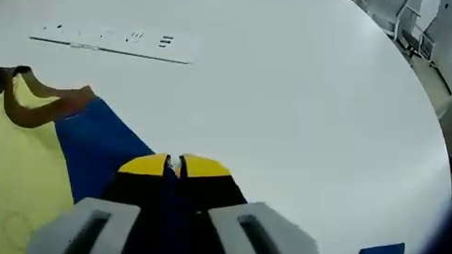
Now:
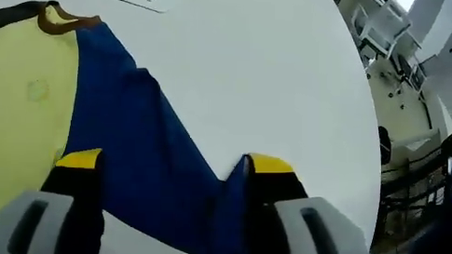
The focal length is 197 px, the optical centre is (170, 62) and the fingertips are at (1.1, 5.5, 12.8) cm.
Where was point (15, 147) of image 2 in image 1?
out of view
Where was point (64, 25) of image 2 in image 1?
[41, 109]
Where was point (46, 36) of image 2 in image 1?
[17, 131]
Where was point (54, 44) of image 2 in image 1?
[29, 146]
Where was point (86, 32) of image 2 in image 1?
[73, 120]
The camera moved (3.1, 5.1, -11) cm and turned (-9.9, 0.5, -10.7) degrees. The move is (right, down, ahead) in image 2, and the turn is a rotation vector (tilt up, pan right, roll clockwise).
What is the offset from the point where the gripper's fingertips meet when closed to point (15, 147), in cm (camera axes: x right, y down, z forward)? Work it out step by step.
Same point in image 1: out of view, so can't triangulate
Depth by eye ≈ 14.3 cm
Right of the camera ≈ -16.1 cm
Down from the camera ≈ 8.8 cm
From the fingertips = (right, down, depth) - fingertips = (-16.1, 8.8, 14.3) - (1.1, 5.5, 12.8) = (-17.2, 3.3, 1.5) cm
Would the fingertips close on that exact spot? no
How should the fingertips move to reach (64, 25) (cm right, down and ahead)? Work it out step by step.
Same point in image 1: (41, 109)
Lens distortion: too large to triangulate
Depth by eye ≈ 26.0 cm
Right of the camera ≈ -15.7 cm
Down from the camera ≈ -5.6 cm
From the fingertips = (right, down, depth) - fingertips = (-15.7, -5.6, 26.0) - (1.1, 5.5, 12.8) = (-16.8, -11.1, 13.2) cm
Would the fingertips close on that exact spot? no
